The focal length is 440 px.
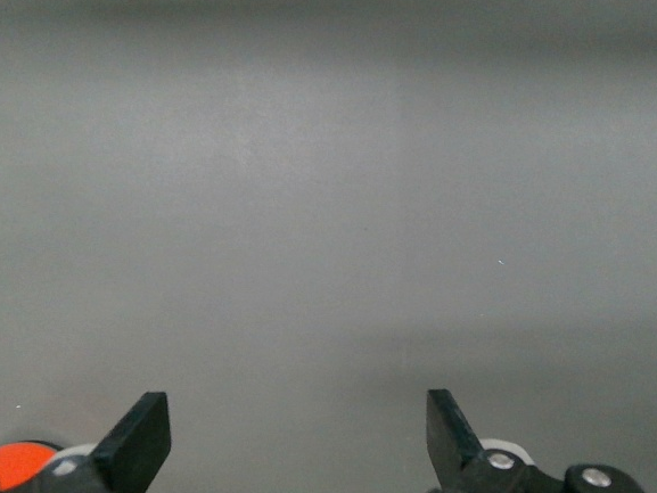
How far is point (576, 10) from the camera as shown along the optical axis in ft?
1.902

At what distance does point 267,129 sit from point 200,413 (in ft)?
1.362

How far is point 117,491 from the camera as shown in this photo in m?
0.118

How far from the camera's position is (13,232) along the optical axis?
620mm

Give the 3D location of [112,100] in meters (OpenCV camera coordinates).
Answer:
(-0.297, -0.200, 0.604)

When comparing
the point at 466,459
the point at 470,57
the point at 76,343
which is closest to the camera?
the point at 466,459

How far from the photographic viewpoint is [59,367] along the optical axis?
0.633 metres

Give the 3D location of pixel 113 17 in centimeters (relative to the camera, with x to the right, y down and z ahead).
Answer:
(-29.2, -31.0, 59.5)

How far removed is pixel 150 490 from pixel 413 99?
675mm

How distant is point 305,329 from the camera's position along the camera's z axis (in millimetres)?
619

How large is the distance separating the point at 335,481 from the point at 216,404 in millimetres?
205

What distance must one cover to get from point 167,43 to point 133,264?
30.7 cm

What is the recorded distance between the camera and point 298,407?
2.058 ft

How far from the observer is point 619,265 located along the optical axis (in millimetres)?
602

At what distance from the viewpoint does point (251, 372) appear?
2.053ft

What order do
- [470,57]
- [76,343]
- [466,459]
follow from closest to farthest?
[466,459], [470,57], [76,343]

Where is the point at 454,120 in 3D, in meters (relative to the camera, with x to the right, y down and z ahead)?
(0.170, -0.170, 0.594)

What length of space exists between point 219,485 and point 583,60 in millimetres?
780

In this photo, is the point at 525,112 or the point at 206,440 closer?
the point at 525,112

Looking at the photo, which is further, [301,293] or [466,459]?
[301,293]

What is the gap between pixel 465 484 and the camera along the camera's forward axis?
0.329 feet

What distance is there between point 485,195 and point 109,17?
22.19 inches

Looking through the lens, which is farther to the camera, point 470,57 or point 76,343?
point 76,343
